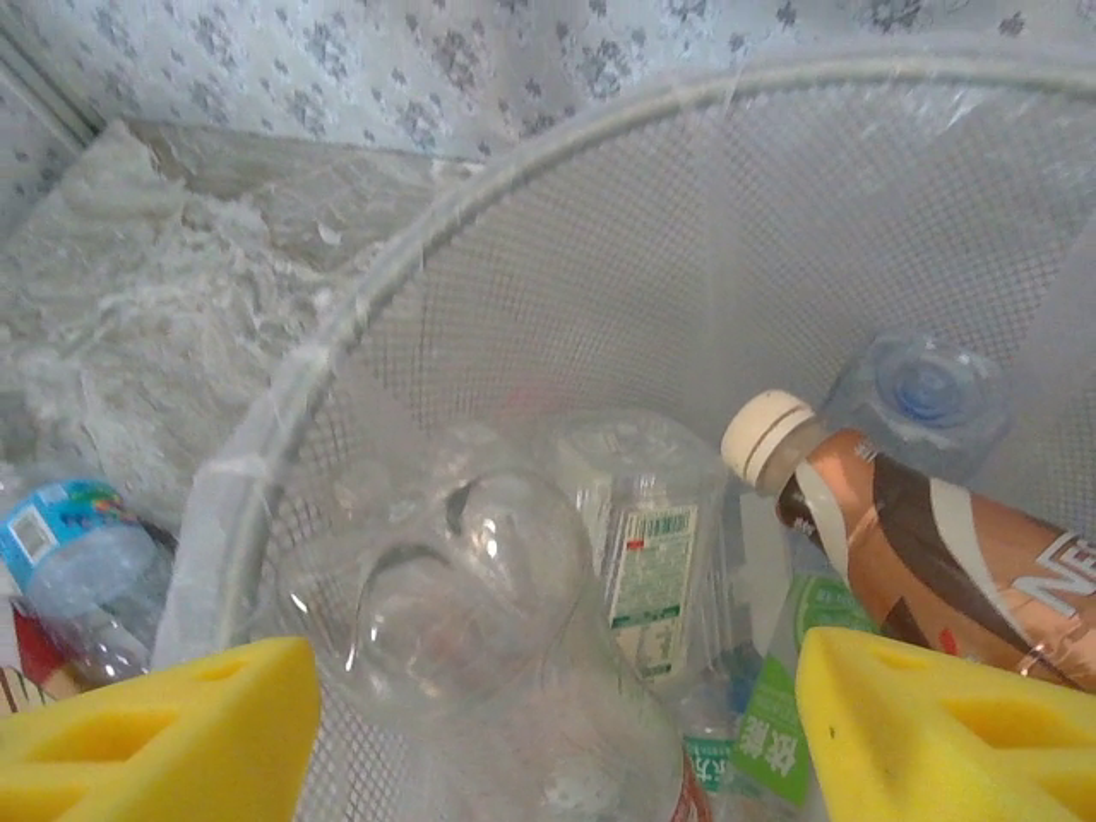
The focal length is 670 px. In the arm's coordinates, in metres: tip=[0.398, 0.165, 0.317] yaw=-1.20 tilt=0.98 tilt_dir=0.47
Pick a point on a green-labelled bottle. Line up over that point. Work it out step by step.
Green-labelled bottle: at (655, 557)
Where the gripper would land: (648, 765)
Error right in the picture ≈ 0.015 m
Error up in the picture ≈ 0.049 m
Picture right, in the arm's axes = (cos(yaw), sin(yaw)) = (cos(-1.20), sin(-1.20)) = (0.362, -0.932)
Picture up, in the arm's axes = (-sin(yaw), cos(yaw)) = (0.932, 0.362)
Move = error right × picture right + error up × picture up = 0.015 × (0.362, -0.932) + 0.049 × (0.932, 0.362) = (0.051, 0.004) m
New position = tip + move = (0.398, 0.165) + (0.051, 0.004) = (0.449, 0.169) m
Distance to move = √(0.051² + 0.004²) = 0.051 m
Lined up already (within 0.02 m)? 0.051 ≥ 0.02, so no
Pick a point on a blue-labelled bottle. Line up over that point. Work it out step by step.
Blue-labelled bottle: at (69, 548)
Where the gripper would land: (648, 765)
Error right in the picture ≈ -0.324 m
Error up in the picture ≈ 0.117 m
Picture right, in the arm's axes = (cos(yaw), sin(yaw)) = (cos(-1.20), sin(-1.20)) = (0.362, -0.932)
Picture up, in the arm's axes = (-sin(yaw), cos(yaw)) = (0.932, 0.362)
Move = error right × picture right + error up × picture up = -0.324 × (0.362, -0.932) + 0.117 × (0.932, 0.362) = (-0.008, 0.344) m
New position = tip + move = (0.398, 0.165) + (-0.008, 0.344) = (0.390, 0.509) m
Distance to move = √((-0.008)² + 0.344²) = 0.344 m
Lined up already (within 0.02 m)? 0.344 ≥ 0.02, so no
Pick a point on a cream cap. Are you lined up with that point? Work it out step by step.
Cream cap: at (764, 435)
Where the gripper would land: (648, 765)
Error right in the picture ≈ 0.049 m
Error up in the picture ≈ 0.073 m
Picture right, in the arm's axes = (cos(yaw), sin(yaw)) = (cos(-1.20), sin(-1.20)) = (0.362, -0.932)
Picture up, in the arm's axes = (-sin(yaw), cos(yaw)) = (0.932, 0.362)
Move = error right × picture right + error up × picture up = 0.049 × (0.362, -0.932) + 0.073 × (0.932, 0.362) = (0.086, -0.019) m
New position = tip + move = (0.398, 0.165) + (0.086, -0.019) = (0.484, 0.146) m
Distance to move = √(0.086² + (-0.019)²) = 0.088 m
Lined up (within 0.02 m)? 0.088 ≥ 0.02, so no
